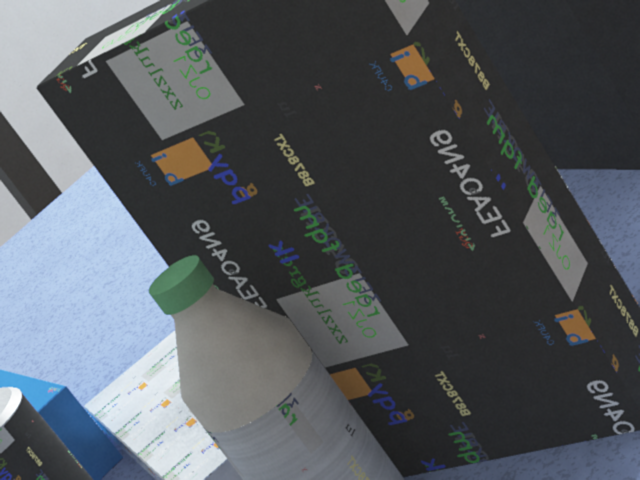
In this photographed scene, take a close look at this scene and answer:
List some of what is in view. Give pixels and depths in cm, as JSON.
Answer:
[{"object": "bottle", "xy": [262, 387], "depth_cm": 69.5}]

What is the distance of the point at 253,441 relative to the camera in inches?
27.76

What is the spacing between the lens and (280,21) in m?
0.644

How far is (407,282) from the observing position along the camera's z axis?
0.709 metres

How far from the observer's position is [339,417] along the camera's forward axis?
0.721m

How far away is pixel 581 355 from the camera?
694 mm

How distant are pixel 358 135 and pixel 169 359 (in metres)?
0.446

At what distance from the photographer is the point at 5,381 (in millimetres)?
1085

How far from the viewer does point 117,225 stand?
152.6 cm

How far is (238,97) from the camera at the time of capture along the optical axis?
680 mm

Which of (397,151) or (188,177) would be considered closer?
(397,151)

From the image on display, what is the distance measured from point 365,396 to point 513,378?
89 mm

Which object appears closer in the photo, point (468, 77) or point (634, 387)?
point (468, 77)

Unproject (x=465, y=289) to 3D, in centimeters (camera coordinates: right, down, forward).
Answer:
(7.1, 2.4, 69.7)

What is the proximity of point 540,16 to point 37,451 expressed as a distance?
423 millimetres

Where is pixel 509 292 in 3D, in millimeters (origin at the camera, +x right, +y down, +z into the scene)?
(91, 25, 688)

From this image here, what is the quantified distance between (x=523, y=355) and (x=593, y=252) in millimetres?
61

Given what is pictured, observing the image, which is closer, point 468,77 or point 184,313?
point 468,77
